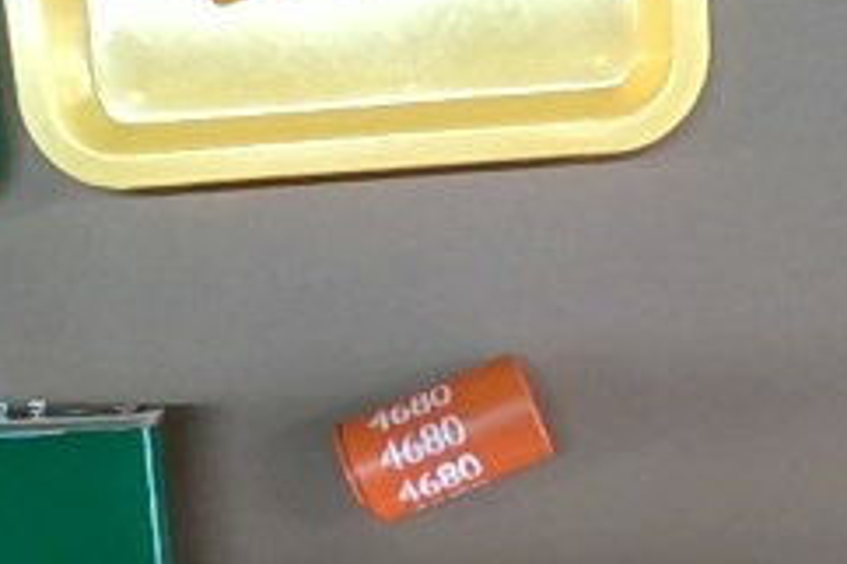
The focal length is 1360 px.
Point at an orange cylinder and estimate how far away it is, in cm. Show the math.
Location: (467, 432)
Edges: (351, 479), (536, 404)
Apparent size = sqrt((536 - 351)**2 + (479 - 404)**2) = 200 px
Physical size ~ 7.9 cm
Depth = focal length * physical size / apparent size = 1360 * 7.9 / 200 = 53.7 cm
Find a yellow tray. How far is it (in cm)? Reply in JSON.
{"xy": [547, 33], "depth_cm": 53.7}
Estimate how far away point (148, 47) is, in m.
0.54
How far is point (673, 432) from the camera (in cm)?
57.1
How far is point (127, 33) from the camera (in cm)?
53.7
